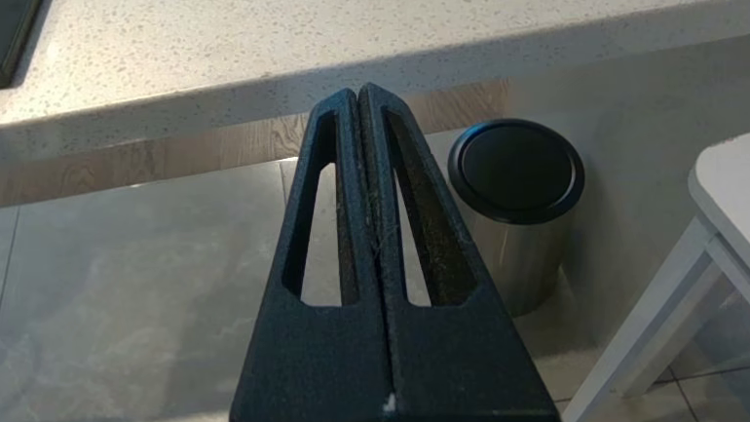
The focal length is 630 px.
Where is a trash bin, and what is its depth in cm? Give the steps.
Pixel: (515, 166)
Edge pixels: (490, 121), (558, 266)
Apparent size = sqrt((558 - 490)^2 + (266 - 121)^2) = 160 px
Real size ≈ 26.4 cm
Distance = focal length * real size / apparent size = 630 * 26.4 / 160 = 104.0 cm
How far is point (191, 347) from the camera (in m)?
1.143
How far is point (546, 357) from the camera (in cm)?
106.8
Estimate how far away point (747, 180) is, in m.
0.444
